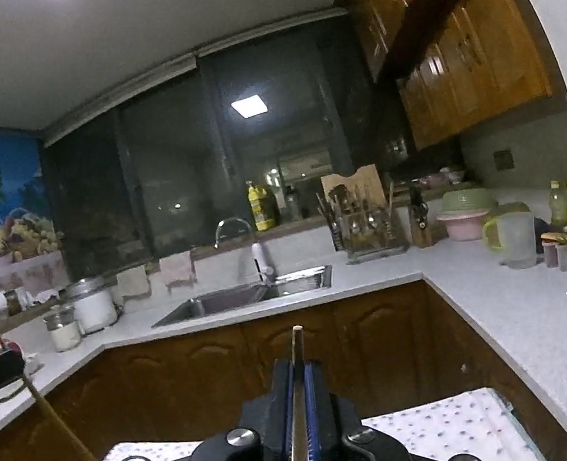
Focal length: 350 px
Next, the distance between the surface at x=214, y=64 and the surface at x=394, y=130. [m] The surface at x=394, y=130 lies at a distance from the surface at x=214, y=64 of about 1.15 m.
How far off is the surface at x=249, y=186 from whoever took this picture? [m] The surface at x=249, y=186 is at a depth of 1.77 m.
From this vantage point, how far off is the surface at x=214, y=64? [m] Looking through the camera, the surface at x=214, y=64 is about 1.96 m away.
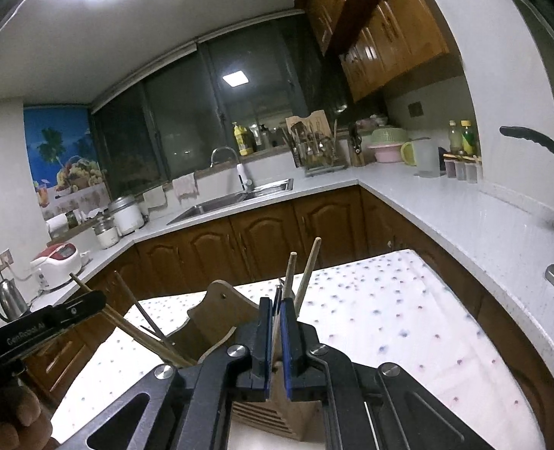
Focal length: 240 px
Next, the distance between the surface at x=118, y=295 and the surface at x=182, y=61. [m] The surface at x=182, y=61 lies at a distance from the surface at x=118, y=295 of about 1.94 m.
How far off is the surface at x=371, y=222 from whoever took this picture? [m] The surface at x=371, y=222 is at a depth of 1.07 m.
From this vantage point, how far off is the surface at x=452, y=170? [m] Looking through the camera, the surface at x=452, y=170 is about 0.72 m away.
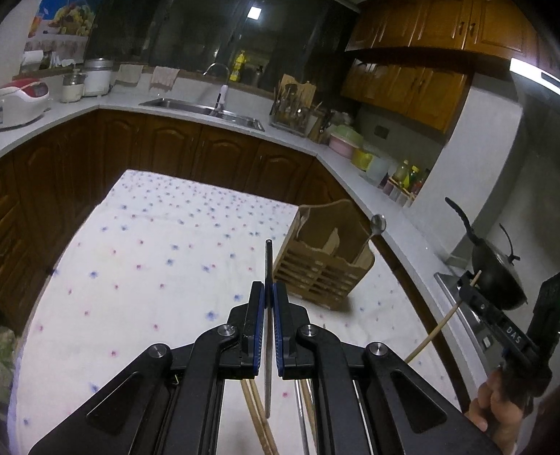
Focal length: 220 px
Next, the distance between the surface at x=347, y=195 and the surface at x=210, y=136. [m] The surface at x=210, y=136 lies at a distance from the surface at x=347, y=195 of about 0.81 m.
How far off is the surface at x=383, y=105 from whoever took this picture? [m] The surface at x=383, y=105 is at a depth of 1.16 m.
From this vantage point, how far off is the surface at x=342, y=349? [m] Looking through the camera, the surface at x=342, y=349 is about 0.06 m away.
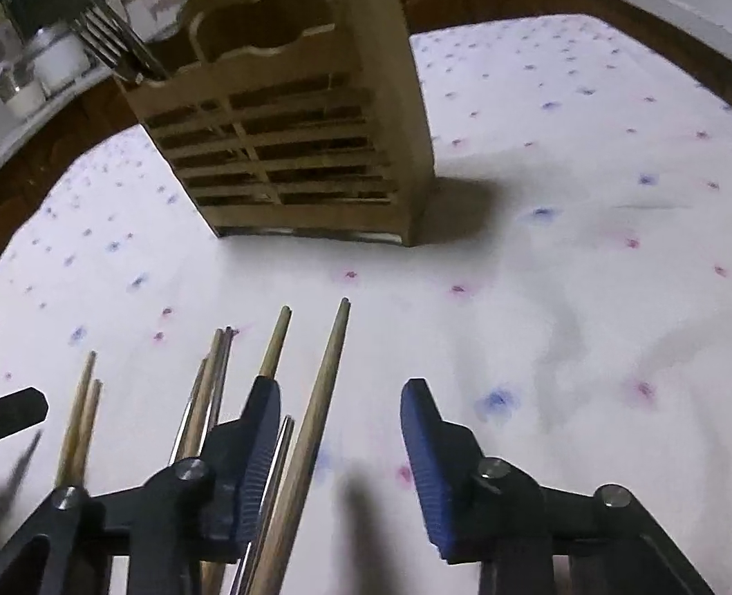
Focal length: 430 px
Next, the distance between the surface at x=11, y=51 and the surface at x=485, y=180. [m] The surface at x=485, y=180 lies at a distance from the surface at x=11, y=51 of about 2.43 m.
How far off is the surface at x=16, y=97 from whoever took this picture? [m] The surface at x=16, y=97 is at a depth of 1.05 m.
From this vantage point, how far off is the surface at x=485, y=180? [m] Looking through the camera, the surface at x=485, y=180 is about 0.23 m away.
